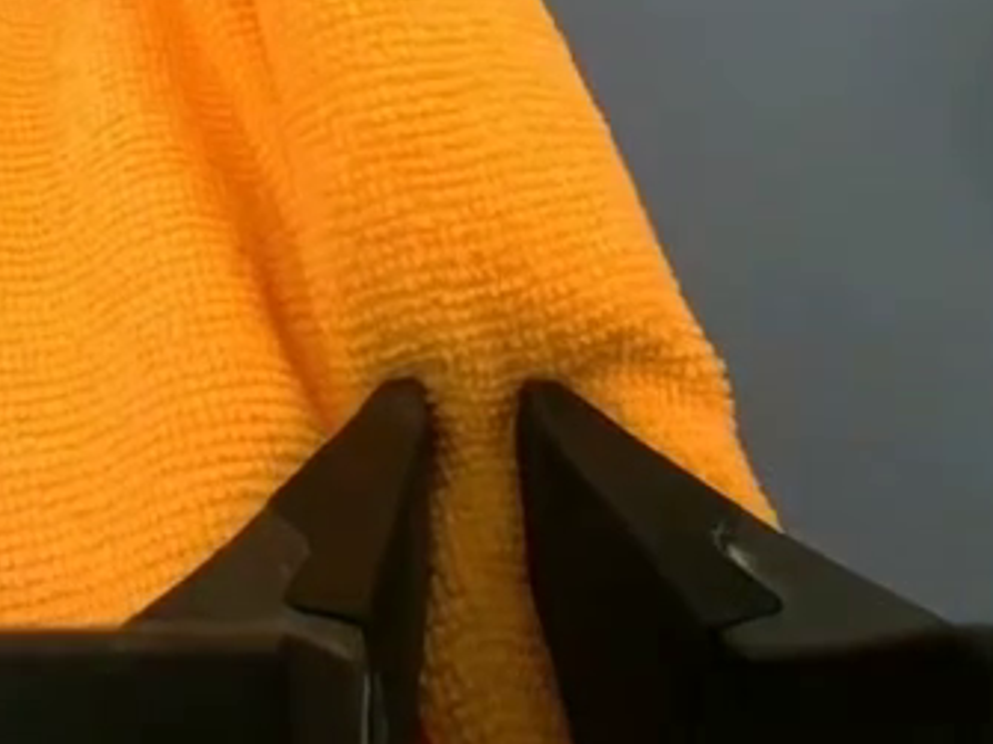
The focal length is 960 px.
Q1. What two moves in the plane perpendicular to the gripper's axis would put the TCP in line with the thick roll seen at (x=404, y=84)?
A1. 7 mm to the left and 36 mm up

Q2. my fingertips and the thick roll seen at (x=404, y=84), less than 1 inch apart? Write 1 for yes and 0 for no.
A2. 0

